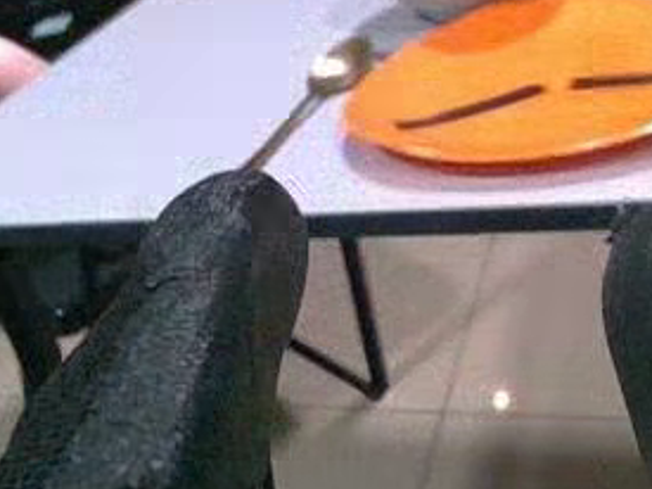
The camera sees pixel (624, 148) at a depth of 18.5 in.
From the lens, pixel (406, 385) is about 54.0 in away.
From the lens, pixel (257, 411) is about 3.1 in away.
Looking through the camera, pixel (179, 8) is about 34.2 in away.
